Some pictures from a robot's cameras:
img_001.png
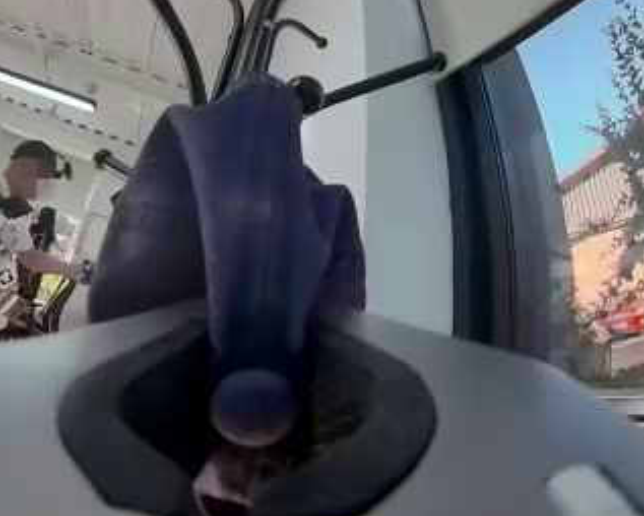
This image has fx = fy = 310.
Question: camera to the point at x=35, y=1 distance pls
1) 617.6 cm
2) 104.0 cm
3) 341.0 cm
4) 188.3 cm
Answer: 2

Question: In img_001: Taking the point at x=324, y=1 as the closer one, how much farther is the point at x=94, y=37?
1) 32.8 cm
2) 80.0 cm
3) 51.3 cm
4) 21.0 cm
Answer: 2

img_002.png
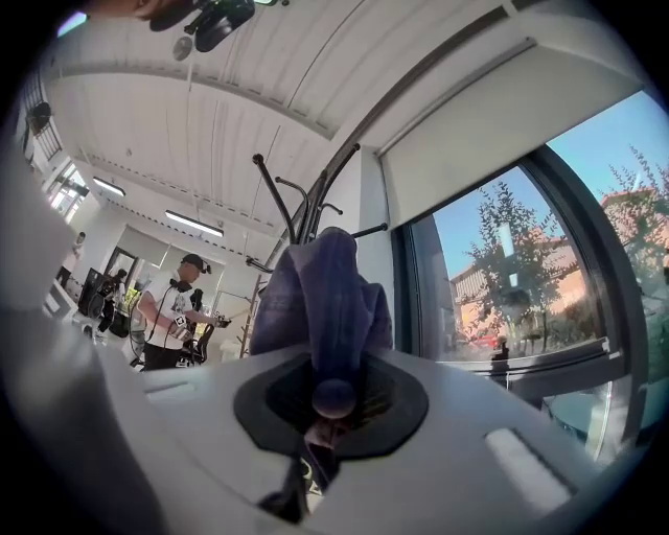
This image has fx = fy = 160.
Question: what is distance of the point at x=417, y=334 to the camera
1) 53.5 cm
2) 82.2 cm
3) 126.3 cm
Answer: 1

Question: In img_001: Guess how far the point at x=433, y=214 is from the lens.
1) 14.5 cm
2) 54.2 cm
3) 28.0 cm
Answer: 2

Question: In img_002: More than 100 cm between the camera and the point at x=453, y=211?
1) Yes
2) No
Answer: 2

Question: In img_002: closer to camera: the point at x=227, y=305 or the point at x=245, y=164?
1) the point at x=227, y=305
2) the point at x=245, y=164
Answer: 2

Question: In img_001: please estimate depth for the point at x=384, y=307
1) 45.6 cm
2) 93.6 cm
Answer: 1

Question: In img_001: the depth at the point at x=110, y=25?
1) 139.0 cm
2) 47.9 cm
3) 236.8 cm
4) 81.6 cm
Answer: 1

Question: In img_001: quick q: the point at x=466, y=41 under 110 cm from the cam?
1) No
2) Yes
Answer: 2

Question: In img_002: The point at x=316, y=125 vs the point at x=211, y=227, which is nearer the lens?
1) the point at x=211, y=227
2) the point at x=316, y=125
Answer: 2

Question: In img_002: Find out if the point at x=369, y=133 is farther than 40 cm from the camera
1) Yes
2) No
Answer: 1

